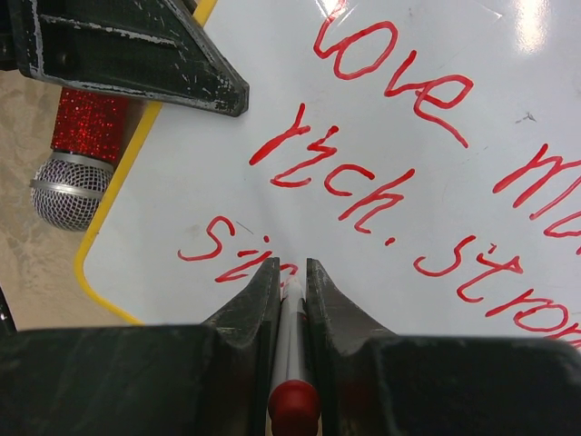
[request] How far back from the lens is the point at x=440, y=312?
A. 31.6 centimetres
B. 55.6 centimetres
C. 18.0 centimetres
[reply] C.
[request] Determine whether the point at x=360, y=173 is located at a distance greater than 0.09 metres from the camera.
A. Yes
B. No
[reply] A.
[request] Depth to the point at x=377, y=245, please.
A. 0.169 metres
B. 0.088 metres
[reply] A.
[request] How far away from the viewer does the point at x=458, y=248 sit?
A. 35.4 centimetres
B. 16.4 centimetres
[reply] B.
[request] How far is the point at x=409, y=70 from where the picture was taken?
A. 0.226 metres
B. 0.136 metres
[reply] B.
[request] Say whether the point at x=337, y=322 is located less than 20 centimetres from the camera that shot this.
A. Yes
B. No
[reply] A.
